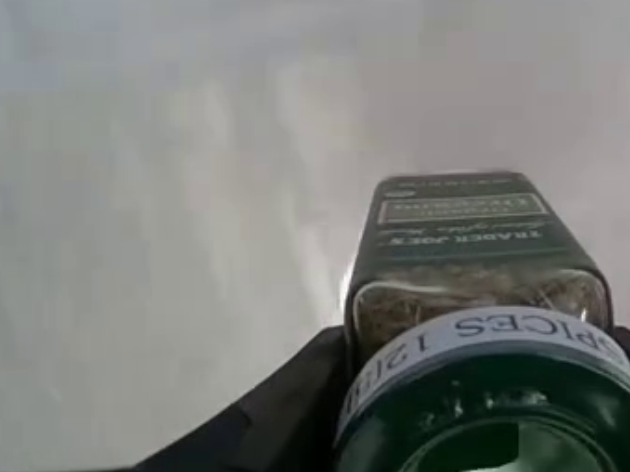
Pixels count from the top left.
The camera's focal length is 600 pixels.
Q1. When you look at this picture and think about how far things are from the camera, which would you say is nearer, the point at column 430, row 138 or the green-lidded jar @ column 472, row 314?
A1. green-lidded jar @ column 472, row 314

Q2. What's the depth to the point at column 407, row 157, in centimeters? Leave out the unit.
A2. 27.6

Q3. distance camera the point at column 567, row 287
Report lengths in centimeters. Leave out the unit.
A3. 8.7

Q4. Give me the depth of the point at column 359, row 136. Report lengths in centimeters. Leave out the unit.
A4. 27.7

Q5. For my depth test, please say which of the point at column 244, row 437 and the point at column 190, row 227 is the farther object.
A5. point at column 190, row 227

